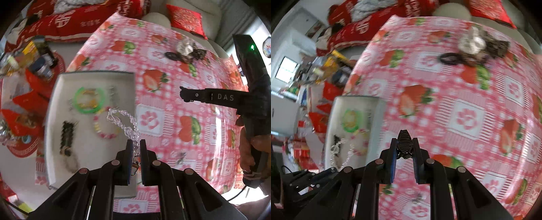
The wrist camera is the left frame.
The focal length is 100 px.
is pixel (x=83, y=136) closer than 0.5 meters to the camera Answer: yes
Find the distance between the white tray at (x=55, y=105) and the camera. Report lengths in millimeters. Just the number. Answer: 212
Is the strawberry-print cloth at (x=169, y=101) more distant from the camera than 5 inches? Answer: yes
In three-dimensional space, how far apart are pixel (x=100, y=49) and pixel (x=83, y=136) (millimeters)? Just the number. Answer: 288
